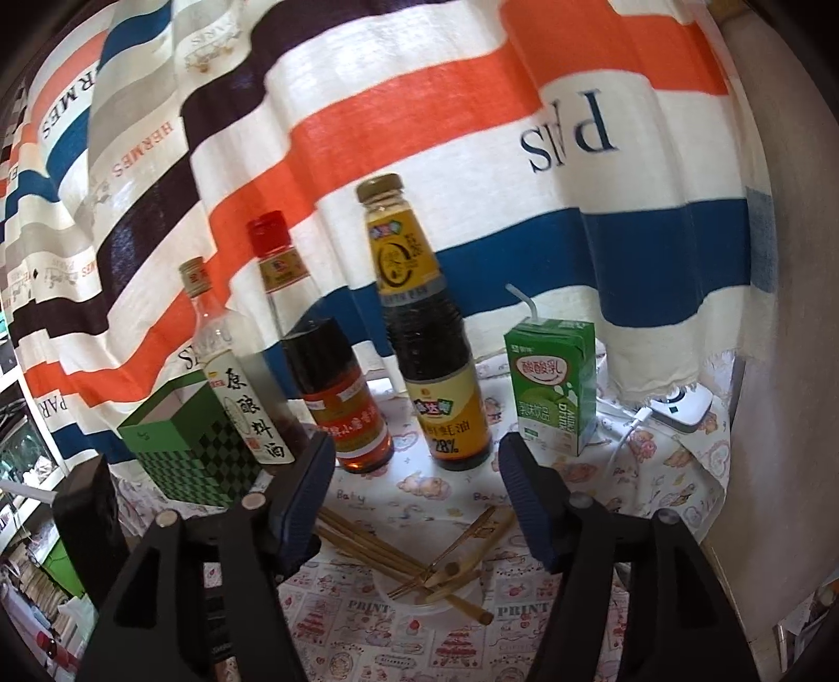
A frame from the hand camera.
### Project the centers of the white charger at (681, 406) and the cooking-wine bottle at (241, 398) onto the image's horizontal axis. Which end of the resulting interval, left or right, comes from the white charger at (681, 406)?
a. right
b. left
a.

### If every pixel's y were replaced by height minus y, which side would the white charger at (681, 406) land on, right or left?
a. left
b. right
b.

